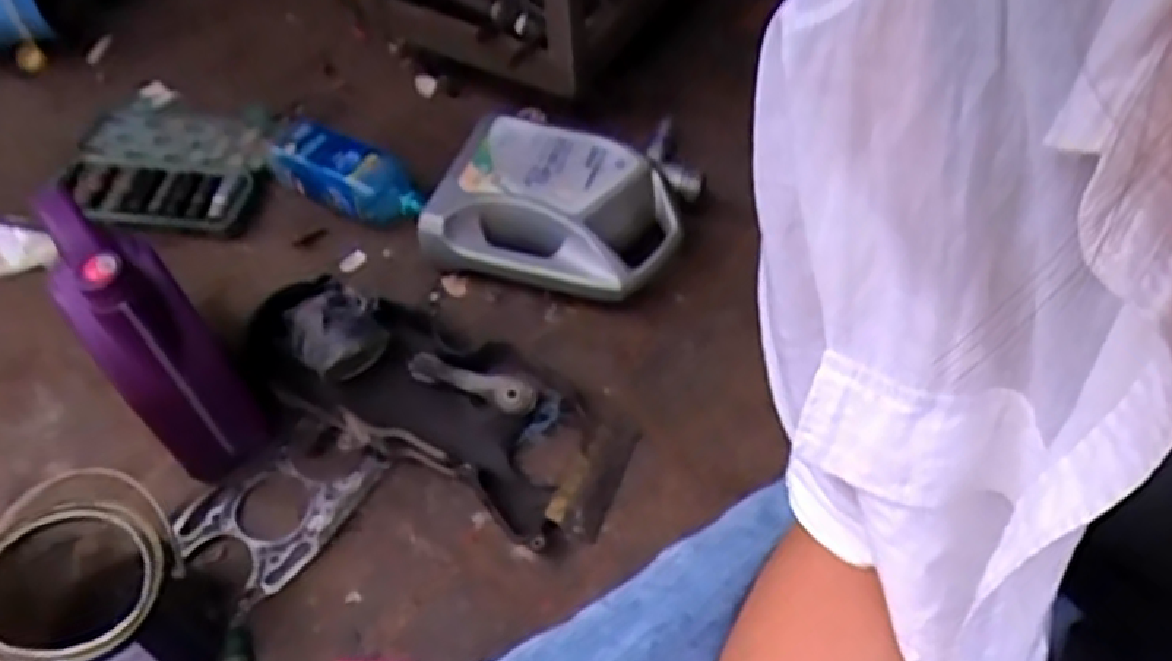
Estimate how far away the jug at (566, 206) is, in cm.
111.1
